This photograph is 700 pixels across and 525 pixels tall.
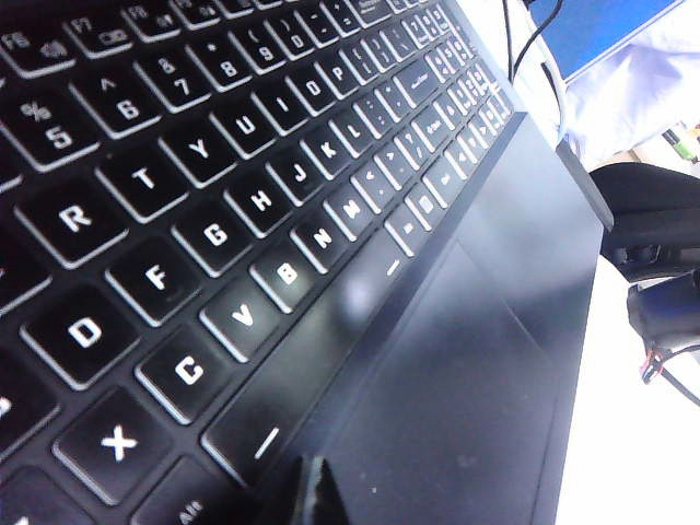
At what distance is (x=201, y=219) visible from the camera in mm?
101

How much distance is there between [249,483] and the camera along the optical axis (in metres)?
0.090

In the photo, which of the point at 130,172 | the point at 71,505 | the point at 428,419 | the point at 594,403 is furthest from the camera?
the point at 594,403

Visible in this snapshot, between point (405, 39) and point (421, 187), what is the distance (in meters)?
0.067

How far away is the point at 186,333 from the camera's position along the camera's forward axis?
9.1 centimetres

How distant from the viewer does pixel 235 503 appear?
87 mm

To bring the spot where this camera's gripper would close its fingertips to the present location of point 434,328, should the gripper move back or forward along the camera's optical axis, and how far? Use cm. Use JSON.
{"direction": "forward", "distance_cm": 4.6}

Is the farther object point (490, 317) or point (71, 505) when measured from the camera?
point (490, 317)

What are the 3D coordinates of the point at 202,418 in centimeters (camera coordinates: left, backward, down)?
(2.8, -8.8, 2.7)

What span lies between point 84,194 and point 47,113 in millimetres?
16

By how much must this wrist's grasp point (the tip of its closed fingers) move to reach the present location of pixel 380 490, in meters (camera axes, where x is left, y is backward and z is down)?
(-0.014, -0.014, 0.012)

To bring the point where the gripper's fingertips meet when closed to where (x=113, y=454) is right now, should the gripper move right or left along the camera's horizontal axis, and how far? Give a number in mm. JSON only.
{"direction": "left", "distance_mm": 29}

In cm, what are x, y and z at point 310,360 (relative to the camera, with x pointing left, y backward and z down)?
(1.1, -10.8, 2.1)

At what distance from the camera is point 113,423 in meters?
0.079

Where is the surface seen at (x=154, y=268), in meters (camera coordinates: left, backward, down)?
(0.037, -0.091, 0.001)

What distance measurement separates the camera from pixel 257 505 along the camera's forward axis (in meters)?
0.090

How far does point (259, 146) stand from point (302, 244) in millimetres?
26

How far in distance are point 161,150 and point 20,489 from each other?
0.063 m

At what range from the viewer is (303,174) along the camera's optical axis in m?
0.126

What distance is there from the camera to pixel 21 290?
0.251 feet

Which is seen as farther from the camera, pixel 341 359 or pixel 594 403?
pixel 594 403

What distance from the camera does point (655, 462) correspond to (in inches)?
14.34

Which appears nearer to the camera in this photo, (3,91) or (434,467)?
(3,91)

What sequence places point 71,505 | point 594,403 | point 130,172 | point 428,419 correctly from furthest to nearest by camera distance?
point 594,403, point 428,419, point 130,172, point 71,505

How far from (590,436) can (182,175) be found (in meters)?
0.316

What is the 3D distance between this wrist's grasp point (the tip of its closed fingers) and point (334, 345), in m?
0.027

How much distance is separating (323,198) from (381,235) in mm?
21
